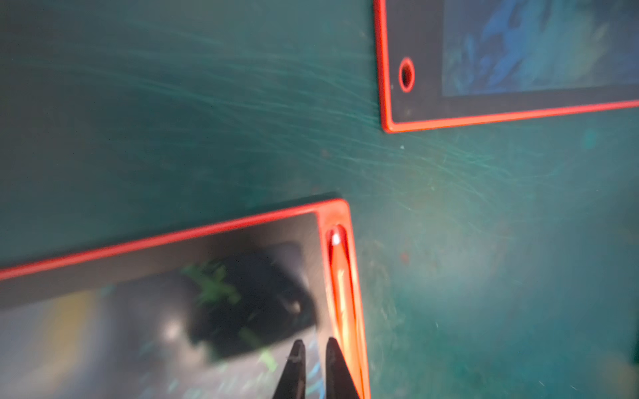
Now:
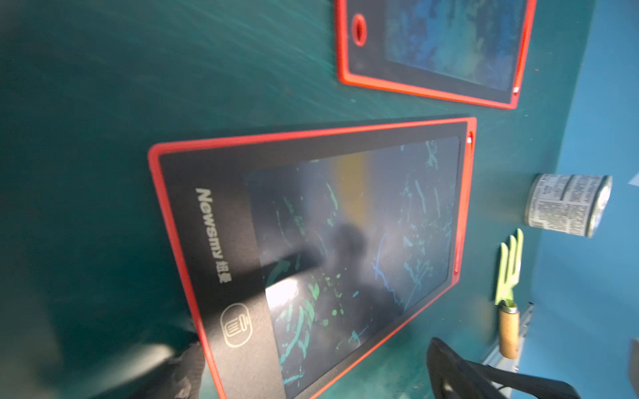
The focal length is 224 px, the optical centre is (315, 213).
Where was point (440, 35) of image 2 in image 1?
[527, 44]
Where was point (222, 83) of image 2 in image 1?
[264, 162]
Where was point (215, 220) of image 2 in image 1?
moved
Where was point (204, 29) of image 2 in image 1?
[248, 120]
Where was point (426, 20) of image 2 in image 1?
[504, 33]
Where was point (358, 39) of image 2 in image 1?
[406, 85]
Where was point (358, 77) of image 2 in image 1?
[406, 124]
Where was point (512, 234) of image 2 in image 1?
out of view
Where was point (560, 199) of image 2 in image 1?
out of view
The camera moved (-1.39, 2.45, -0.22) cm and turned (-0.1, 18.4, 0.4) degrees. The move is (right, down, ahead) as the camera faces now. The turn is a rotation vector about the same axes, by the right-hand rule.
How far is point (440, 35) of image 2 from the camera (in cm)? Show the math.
Same point in image 1: (527, 44)
Lens distortion: small, but non-square pixels can throw off triangulation
Depth ≈ 13.7 cm
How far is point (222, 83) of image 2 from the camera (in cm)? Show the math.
Same point in image 1: (264, 162)
Lens distortion: small, but non-square pixels can throw off triangulation
Depth ≈ 8.0 cm
